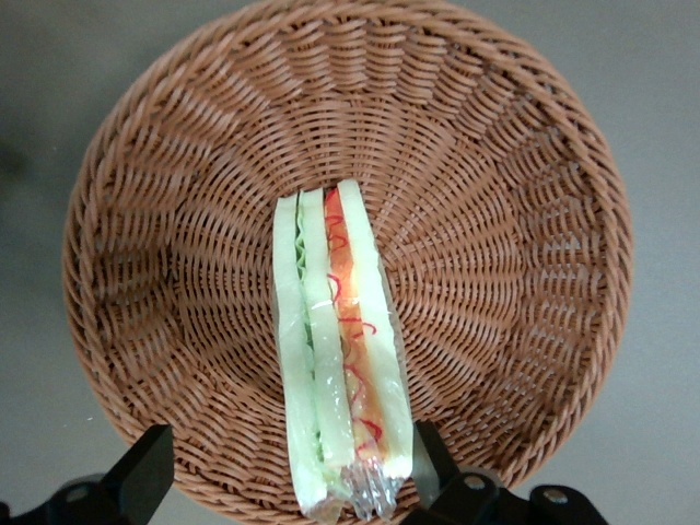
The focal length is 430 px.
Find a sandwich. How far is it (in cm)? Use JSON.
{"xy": [339, 350], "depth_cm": 17.9}
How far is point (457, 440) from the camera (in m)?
0.27
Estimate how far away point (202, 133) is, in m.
0.23
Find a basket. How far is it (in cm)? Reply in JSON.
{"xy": [514, 219], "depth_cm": 25.8}
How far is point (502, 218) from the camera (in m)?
0.26
